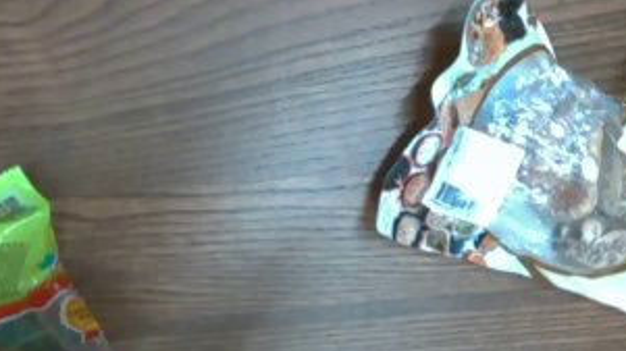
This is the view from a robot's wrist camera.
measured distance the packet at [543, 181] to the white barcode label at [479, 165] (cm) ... 3.6
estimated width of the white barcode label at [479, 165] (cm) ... 3.8
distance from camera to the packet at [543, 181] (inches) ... 14.4
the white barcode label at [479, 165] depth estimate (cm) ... 36.3
